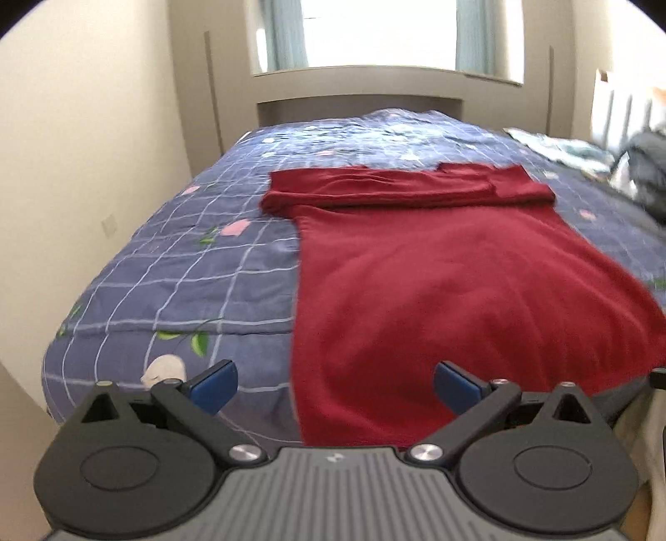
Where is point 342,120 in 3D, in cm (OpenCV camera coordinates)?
(2.5, -79.0, 130.3)

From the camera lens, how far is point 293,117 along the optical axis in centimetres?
188.4

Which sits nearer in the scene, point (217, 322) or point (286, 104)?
point (217, 322)

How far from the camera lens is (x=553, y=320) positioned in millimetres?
221

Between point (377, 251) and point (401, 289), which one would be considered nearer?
point (401, 289)

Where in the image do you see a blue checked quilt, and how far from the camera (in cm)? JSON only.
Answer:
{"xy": [175, 266], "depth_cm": 34.6}

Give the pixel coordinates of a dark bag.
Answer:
(645, 171)

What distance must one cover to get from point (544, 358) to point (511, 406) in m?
0.172

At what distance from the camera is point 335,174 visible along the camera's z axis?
493mm

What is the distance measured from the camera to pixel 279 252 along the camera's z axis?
34.8cm

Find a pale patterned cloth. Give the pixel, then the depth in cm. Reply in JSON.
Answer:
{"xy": [561, 148], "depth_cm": 101.5}

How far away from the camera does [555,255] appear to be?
0.290 meters

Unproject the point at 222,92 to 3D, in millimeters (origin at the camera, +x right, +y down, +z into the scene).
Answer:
(-742, -1269, 1599)

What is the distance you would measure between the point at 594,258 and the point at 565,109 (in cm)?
235.2

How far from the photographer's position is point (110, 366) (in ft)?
0.768

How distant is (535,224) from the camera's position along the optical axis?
1.147 ft

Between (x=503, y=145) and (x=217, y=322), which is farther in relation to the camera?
(x=503, y=145)

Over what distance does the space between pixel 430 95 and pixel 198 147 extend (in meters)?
1.595

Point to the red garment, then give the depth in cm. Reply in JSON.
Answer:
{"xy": [436, 283], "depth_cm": 27.7}

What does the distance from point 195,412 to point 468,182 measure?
1.672 feet

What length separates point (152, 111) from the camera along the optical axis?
134.1 cm
